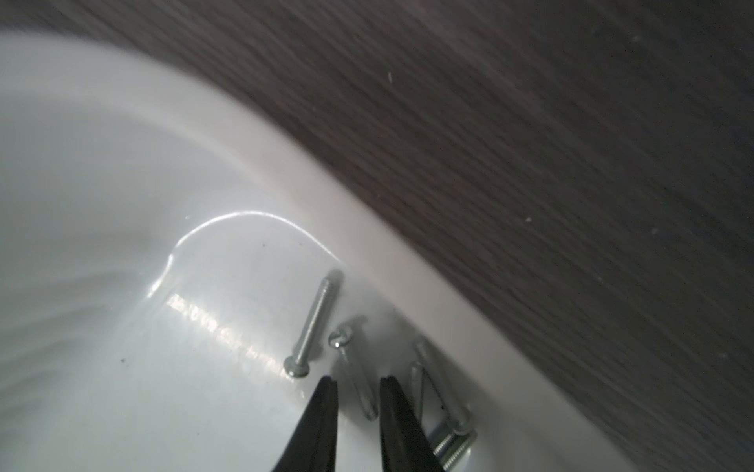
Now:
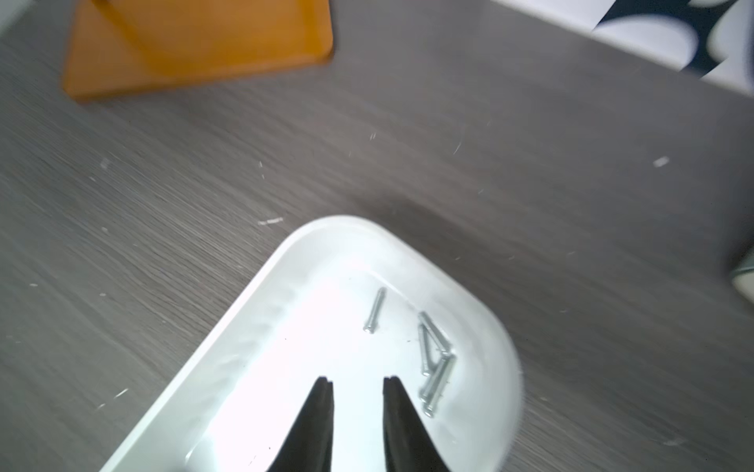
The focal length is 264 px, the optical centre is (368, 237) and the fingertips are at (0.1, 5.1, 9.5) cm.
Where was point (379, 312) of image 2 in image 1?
[323, 328]
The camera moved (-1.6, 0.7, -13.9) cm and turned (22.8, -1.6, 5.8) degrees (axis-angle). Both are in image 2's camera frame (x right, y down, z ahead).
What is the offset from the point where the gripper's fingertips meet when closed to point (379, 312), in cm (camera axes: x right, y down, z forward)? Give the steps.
In image 1: (323, 328)
Lens distortion: small
Corrected for the turn = (323, 328) rotated by (-22.8, 1.6, -5.8) degrees = (338, 478)
Parallax in y = 478 − 312 = 166 px
Pixels from centre = 478 − 237 = 241 px
Depth = (focal length × move down − pixels from centre × move ahead) ÷ parallax = (264 × 0.7 − 241 × (-13.9)) ÷ 166 = (184.8 − (-3349.9)) ÷ 166 = 3534.7 ÷ 166 = 21.3 cm
Right of the camera ≈ 0.9 cm
Down from the camera ≈ 5.6 cm
Offset = (right, down, depth) − fingertips = (0.9, 5.6, 21.3) − (0.1, 5.1, 9.5) = (0.8, 0.5, 11.8) cm
Between the fingers? no
